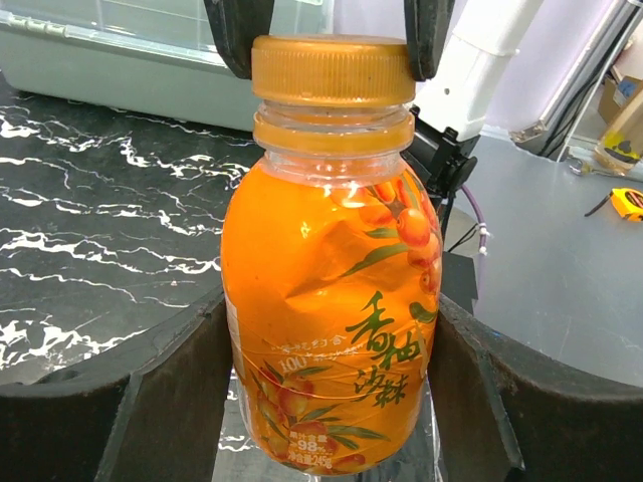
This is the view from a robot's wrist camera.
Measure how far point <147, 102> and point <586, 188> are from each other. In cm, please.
~67.9 cm
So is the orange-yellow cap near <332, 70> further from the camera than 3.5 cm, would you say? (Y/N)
Y
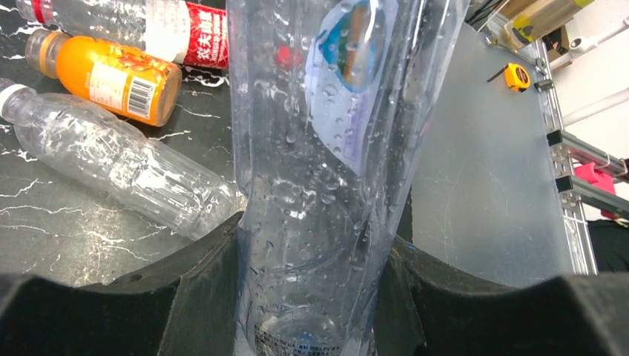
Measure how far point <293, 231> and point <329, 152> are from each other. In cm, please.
~2.7 cm
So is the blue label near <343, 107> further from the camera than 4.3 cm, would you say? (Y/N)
Y
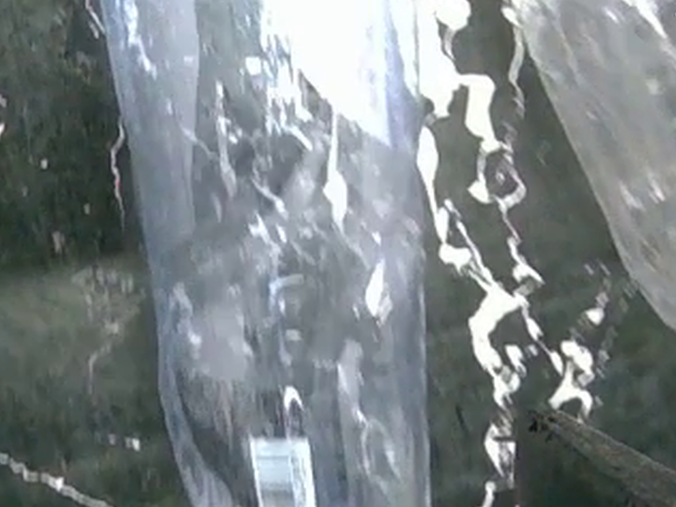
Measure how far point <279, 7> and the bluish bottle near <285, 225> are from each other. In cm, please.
~3.7 cm
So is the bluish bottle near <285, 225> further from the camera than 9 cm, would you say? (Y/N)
Y
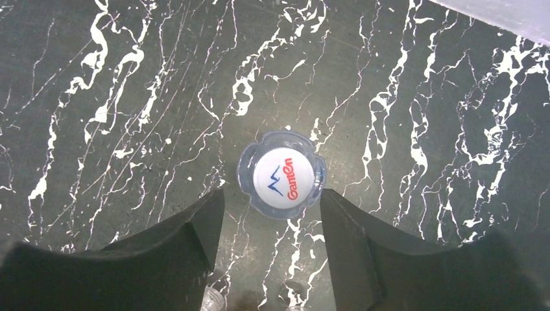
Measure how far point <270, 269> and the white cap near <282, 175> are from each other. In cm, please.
~22.1 cm
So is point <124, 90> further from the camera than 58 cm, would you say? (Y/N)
N
